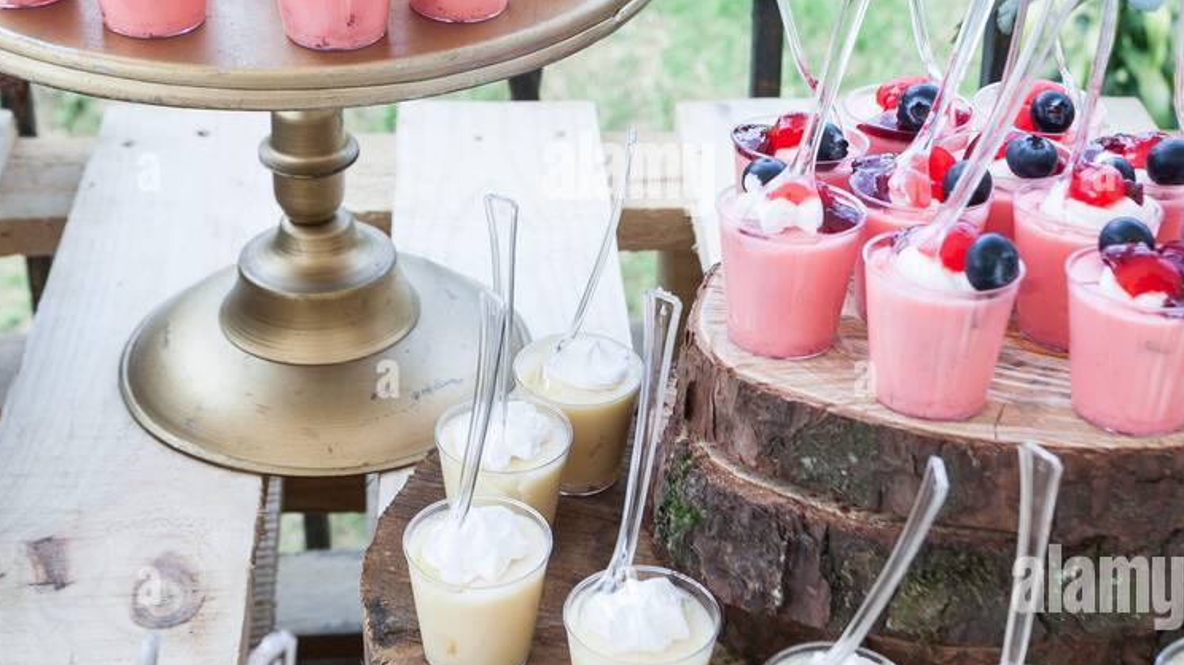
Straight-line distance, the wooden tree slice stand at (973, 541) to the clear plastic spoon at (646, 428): 109 millimetres.
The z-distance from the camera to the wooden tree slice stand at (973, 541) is 882 millimetres.
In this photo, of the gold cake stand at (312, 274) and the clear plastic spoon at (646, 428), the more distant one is the gold cake stand.
